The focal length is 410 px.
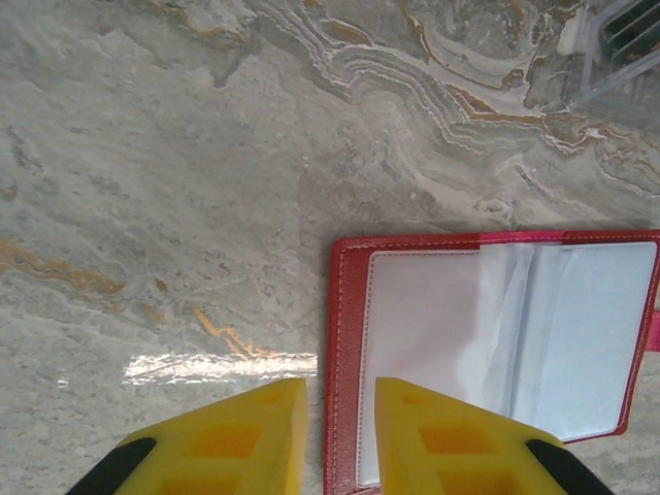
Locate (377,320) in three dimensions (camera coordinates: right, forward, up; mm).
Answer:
(16, 148, -26)

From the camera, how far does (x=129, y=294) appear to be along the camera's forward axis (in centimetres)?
12.2

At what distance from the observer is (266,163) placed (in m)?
0.13

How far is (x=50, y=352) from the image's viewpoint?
118mm

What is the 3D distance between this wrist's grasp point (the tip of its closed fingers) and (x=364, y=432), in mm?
77

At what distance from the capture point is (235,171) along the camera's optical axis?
4.87 inches

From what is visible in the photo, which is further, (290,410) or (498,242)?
(498,242)

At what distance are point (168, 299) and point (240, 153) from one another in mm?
51

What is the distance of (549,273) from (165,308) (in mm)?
143

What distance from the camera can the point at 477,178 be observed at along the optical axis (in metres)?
0.15

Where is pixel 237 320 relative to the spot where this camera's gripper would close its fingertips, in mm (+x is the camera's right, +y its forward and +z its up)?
(-34, 41, 11)

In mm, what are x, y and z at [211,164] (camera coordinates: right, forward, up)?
(-37, 121, 25)

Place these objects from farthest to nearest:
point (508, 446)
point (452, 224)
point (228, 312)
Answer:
point (452, 224) > point (228, 312) > point (508, 446)

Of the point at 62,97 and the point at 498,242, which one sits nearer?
the point at 62,97

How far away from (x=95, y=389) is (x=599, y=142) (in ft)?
0.68

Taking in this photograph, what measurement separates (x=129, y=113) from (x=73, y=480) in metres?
0.12

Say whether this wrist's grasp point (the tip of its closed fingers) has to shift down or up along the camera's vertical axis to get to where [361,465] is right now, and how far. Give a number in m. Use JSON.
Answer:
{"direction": "down", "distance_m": 0.053}

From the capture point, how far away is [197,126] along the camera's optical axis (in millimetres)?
118

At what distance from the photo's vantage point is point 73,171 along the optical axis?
111 mm

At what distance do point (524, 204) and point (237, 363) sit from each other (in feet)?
0.41

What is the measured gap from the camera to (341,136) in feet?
0.43

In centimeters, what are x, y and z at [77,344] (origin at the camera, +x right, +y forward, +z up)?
(-7.7, 12.0, -2.9)

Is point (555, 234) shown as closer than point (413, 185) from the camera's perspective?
No

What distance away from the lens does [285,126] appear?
125 mm

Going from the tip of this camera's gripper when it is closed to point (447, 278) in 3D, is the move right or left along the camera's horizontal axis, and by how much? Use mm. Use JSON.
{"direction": "right", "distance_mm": 41}

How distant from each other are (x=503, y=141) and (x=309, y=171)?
0.07 metres

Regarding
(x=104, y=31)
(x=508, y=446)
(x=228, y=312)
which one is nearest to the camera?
(x=508, y=446)
